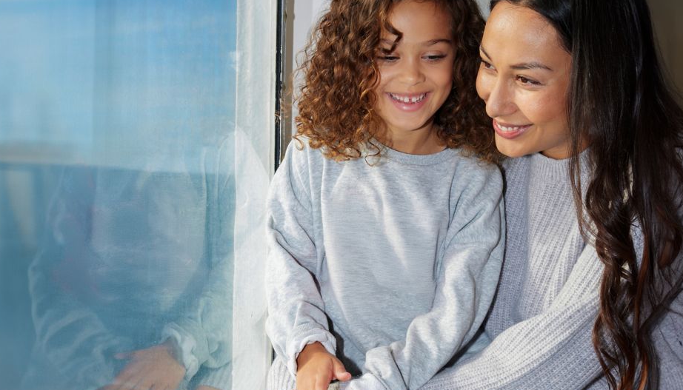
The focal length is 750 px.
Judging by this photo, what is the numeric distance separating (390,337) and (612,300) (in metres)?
0.31

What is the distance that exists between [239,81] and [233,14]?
0.32 feet

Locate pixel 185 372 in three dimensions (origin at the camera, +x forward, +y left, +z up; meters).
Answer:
(1.00, 0.21, -0.24)

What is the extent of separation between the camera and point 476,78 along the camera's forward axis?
1.06 m

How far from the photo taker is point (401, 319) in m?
1.03

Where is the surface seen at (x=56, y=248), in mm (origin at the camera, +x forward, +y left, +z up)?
(682, 259, -49)

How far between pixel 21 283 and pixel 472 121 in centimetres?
68

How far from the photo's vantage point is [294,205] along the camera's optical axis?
107 cm

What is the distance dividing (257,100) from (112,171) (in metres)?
0.42

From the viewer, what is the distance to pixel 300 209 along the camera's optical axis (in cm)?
107

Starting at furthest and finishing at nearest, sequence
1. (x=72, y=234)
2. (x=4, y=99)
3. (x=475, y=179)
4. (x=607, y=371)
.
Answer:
(x=475, y=179) > (x=607, y=371) > (x=72, y=234) > (x=4, y=99)

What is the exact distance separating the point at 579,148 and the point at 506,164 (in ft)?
0.64

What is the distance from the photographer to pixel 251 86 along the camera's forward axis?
116 centimetres

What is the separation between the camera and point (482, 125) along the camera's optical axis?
1.09 meters

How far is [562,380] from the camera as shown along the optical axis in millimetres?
881

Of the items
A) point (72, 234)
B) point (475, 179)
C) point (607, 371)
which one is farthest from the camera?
point (475, 179)

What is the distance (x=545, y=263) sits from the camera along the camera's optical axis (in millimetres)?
1009

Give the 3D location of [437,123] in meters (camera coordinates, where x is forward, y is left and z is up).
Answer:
(1.12, -0.14, 0.11)

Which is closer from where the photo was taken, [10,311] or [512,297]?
[10,311]

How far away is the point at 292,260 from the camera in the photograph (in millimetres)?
1040

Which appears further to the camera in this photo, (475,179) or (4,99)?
(475,179)

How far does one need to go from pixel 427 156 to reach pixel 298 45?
0.34 meters

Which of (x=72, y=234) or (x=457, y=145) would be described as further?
(x=457, y=145)
